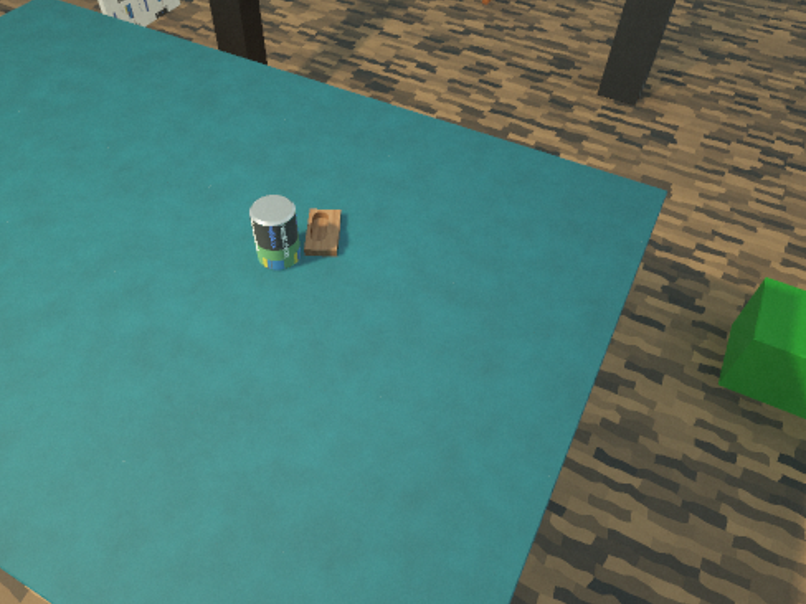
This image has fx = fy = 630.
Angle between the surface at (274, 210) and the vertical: 90 deg
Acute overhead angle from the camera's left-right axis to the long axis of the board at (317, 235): 90 deg
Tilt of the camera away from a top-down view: 40 deg
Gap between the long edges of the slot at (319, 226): 29mm
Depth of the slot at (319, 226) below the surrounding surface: 14mm
